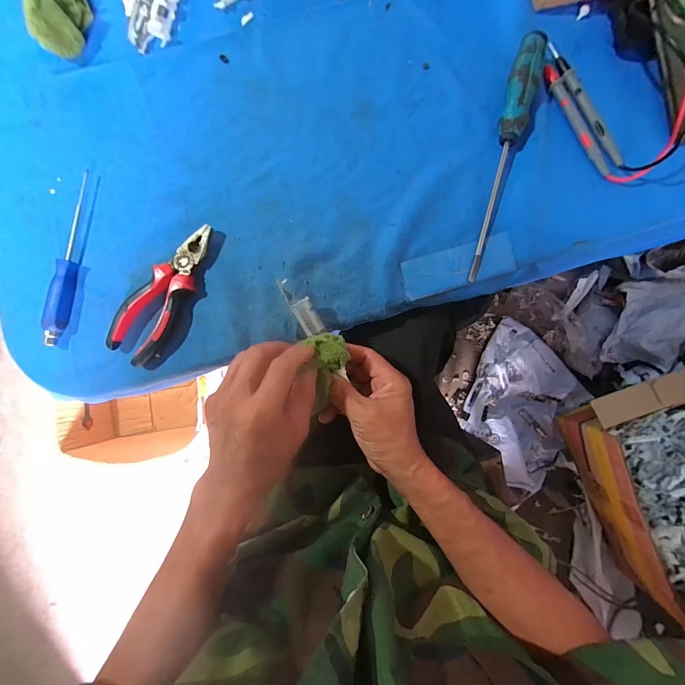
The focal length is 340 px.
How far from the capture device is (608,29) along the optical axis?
35.9 centimetres

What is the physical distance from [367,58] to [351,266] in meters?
0.237

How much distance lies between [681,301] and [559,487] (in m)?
0.523

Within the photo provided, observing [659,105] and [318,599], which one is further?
[659,105]

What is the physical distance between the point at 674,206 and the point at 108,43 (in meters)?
0.655

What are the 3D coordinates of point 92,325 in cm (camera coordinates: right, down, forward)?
(-27.2, -1.8, 36.6)

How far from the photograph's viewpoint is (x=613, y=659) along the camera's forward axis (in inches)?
9.79

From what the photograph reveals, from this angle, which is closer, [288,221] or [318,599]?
[318,599]

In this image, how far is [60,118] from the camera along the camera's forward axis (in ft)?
1.278

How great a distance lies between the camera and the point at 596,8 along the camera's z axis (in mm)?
360

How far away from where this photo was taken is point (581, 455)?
827mm

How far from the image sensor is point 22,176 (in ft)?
1.252

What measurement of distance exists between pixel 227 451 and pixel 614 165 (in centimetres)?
46.7

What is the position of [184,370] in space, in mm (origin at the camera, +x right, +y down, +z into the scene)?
(-167, 30, 355)

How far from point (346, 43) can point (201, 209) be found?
24.6 cm

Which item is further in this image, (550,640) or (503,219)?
(503,219)

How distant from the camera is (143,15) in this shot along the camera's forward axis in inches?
15.01

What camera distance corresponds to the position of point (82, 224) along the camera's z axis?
1.229ft

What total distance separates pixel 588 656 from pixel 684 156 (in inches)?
18.46

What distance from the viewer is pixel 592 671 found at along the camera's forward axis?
0.816 ft

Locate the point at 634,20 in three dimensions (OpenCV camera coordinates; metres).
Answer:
(0.303, -0.334, 0.350)
